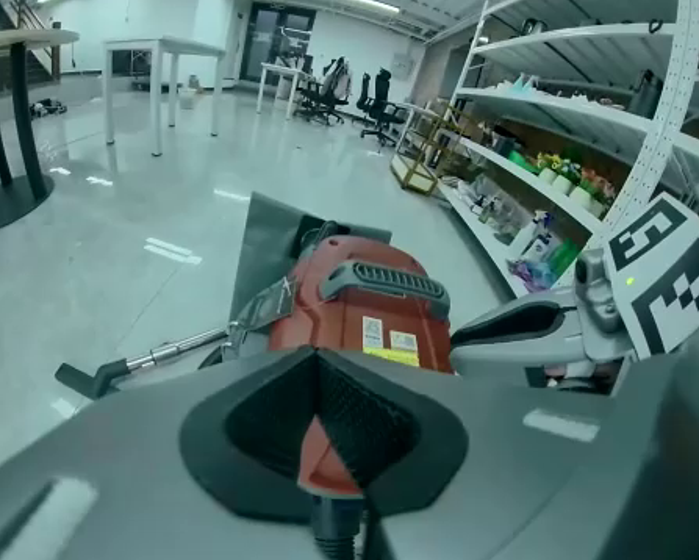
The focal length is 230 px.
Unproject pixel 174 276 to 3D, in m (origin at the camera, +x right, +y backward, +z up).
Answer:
(-0.558, -0.637, -0.007)

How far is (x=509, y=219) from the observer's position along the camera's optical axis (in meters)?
1.566

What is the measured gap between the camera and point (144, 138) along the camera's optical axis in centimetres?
119.6

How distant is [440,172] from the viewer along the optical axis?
195.7 cm

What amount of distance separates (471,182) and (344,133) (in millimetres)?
2294

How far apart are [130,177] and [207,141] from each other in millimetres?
875

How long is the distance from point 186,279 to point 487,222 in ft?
5.655

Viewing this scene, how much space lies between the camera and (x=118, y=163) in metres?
0.885

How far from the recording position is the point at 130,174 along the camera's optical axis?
866 mm

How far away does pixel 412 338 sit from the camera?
248mm

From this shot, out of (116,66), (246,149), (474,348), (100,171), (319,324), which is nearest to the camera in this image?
(474,348)

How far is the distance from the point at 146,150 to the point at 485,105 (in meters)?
3.045

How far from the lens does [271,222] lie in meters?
0.375

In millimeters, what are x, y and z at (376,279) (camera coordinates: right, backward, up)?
(25, -226, 0)

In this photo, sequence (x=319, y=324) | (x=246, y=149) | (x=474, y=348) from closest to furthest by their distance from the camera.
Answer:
(x=474, y=348) → (x=319, y=324) → (x=246, y=149)

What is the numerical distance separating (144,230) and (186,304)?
419 millimetres

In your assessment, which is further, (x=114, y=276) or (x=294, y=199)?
(x=294, y=199)

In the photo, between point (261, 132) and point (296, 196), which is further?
point (261, 132)

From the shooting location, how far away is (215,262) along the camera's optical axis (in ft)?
2.440

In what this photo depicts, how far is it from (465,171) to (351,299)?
2.303 meters

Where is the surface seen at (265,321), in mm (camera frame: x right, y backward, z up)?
(-91, -249, -47)

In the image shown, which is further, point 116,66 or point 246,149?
point 116,66

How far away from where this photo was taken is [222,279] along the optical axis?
0.710m
